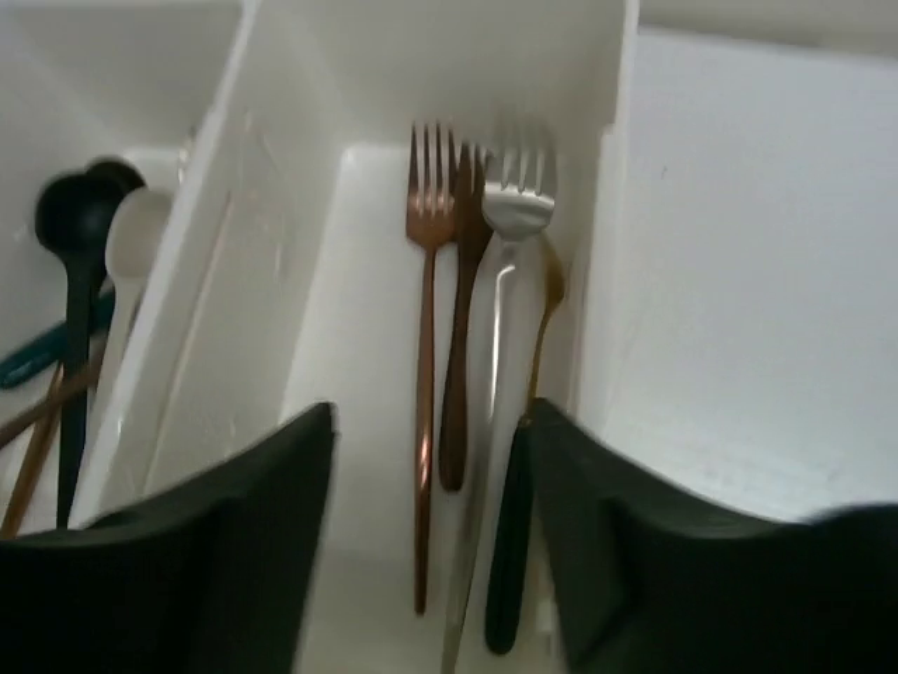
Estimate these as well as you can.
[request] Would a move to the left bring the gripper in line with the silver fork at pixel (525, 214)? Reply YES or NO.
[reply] NO
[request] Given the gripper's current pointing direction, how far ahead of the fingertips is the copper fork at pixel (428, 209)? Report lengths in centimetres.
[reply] 13.6 centimetres
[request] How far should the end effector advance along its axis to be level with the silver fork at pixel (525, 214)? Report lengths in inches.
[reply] 4.9 inches
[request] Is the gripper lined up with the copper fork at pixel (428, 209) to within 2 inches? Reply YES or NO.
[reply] YES
